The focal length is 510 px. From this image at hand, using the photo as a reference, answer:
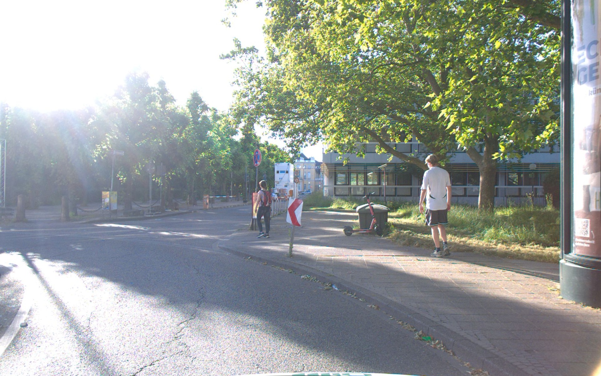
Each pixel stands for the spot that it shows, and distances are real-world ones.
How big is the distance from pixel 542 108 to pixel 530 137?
642mm

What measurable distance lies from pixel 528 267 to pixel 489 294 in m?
2.66

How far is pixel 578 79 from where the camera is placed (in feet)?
20.4

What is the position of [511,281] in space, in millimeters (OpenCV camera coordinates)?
(3039, 1365, 7470)

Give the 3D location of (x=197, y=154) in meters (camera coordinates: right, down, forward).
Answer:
(-9.92, -2.70, 46.25)

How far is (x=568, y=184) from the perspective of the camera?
6.33m

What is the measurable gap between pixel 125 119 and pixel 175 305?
23.2 meters

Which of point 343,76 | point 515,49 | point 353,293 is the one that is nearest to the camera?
point 353,293

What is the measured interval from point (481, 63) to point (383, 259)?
397 cm

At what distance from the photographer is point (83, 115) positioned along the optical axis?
24183mm

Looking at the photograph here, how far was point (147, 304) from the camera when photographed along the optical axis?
667 cm

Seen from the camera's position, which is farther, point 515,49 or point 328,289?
point 515,49

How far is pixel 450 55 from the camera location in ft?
32.1

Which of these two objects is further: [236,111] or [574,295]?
[236,111]

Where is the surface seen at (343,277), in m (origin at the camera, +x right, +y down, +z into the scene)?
(0.58, 1.37, 7.84)

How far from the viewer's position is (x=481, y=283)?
7.30 metres

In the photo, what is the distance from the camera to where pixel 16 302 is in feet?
22.0

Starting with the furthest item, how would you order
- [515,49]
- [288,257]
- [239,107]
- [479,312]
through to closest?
[239,107] > [288,257] > [515,49] > [479,312]

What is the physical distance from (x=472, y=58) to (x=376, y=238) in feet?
18.0

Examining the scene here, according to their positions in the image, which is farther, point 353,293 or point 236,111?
point 236,111

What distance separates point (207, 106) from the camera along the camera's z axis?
154ft

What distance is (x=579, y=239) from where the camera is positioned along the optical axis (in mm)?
6180

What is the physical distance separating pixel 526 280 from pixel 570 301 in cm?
131
